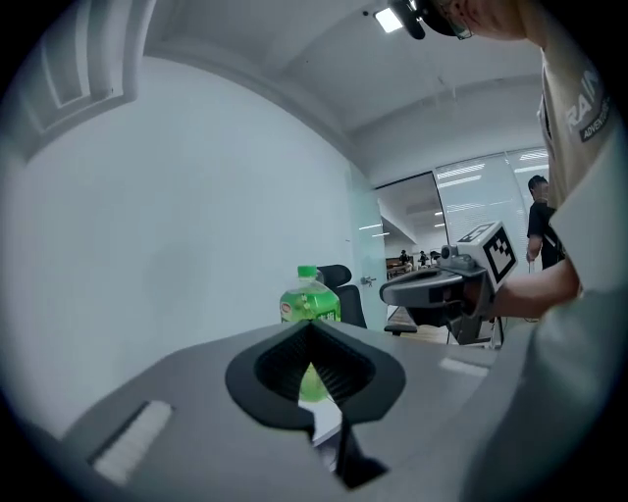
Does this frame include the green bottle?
yes
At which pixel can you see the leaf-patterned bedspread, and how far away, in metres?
I can't find the leaf-patterned bedspread in this picture.
